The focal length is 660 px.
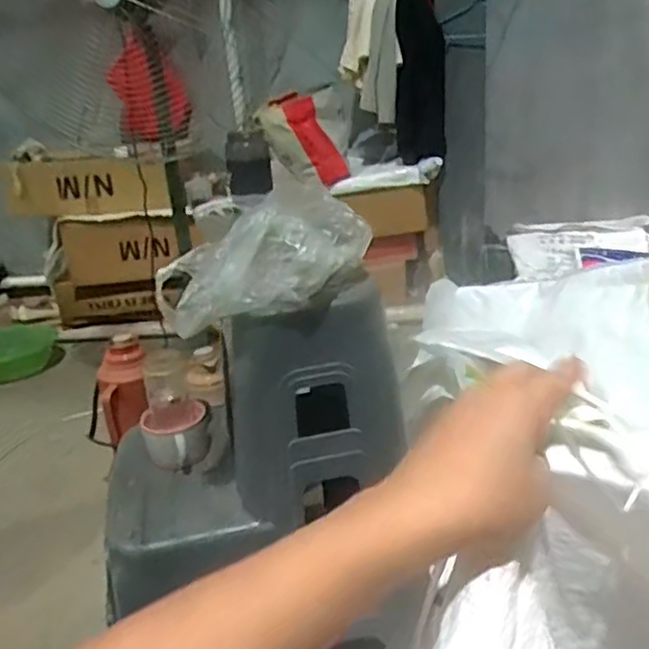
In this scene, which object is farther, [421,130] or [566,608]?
[421,130]

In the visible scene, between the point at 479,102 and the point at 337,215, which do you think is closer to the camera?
the point at 337,215

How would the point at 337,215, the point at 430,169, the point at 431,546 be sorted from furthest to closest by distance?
the point at 430,169 → the point at 337,215 → the point at 431,546

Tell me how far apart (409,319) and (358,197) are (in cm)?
44.9

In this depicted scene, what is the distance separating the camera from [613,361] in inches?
55.20

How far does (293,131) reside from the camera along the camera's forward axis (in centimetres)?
205.3

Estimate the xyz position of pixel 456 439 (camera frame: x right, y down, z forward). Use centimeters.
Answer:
(6.1, 5.3, 30.4)

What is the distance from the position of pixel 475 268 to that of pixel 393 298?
0.32 metres

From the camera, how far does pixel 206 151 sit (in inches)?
88.89

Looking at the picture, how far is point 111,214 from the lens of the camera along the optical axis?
2056mm

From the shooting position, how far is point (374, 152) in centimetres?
231.7

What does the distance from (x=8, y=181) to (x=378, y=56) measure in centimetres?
120.4

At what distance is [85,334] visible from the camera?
7.887 feet

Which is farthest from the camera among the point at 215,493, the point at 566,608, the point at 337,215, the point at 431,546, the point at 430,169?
the point at 430,169

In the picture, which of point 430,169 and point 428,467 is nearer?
point 428,467

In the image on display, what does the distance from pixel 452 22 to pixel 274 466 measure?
5.163 feet

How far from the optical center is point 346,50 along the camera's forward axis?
206.9 cm

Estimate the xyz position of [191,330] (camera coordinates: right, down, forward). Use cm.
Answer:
(-16.9, 0.7, 84.4)

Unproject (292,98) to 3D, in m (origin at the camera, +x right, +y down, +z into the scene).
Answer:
(-0.096, -0.684, 2.006)

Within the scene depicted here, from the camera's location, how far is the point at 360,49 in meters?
2.07

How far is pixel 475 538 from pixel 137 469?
903 mm

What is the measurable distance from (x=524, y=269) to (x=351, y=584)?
2.12 meters

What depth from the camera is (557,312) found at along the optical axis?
1569 mm
